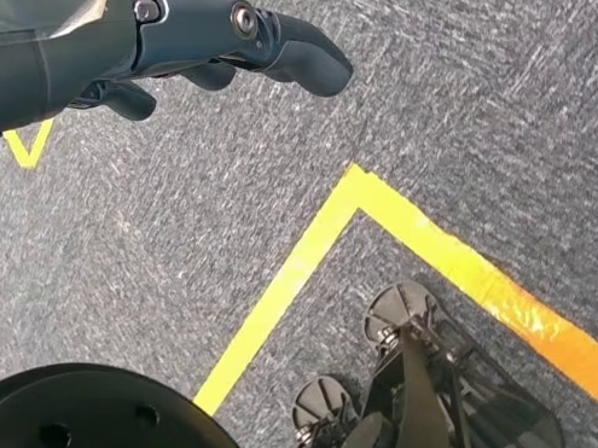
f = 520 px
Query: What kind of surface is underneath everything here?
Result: Grey carpeted floor
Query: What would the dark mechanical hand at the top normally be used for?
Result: Gripping and handling objects
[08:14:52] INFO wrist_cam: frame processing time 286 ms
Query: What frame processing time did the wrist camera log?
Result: The logged frame processing time was 286 ms.
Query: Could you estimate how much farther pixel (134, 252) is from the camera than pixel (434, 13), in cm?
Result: 10.7 centimeters
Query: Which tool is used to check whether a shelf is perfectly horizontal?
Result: A spirit level
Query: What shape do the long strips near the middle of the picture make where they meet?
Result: They meet at a corner, forming an upside-down V.
